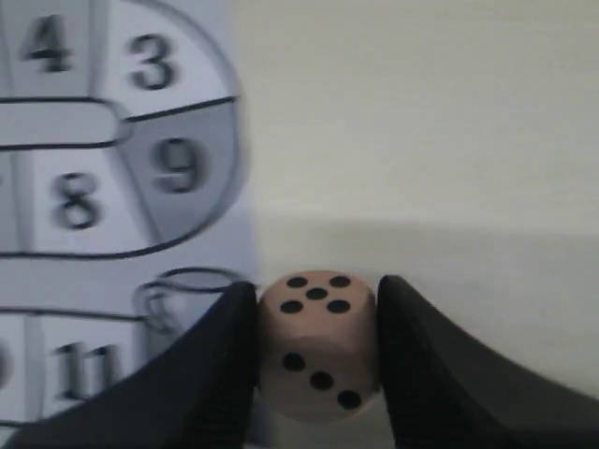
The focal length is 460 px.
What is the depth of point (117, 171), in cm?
18.6
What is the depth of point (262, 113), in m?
0.179
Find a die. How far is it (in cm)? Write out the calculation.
Pixel: (317, 341)
Endpoints: (318, 270), (320, 422)
Apparent size = sqrt((320 - 318)^2 + (422 - 270)^2) = 152 px
Physical size: about 3.8 cm
Distance = focal length * physical size / apparent size = 460 * 3.8 / 152 = 11.5 cm
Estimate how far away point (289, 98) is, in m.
0.178
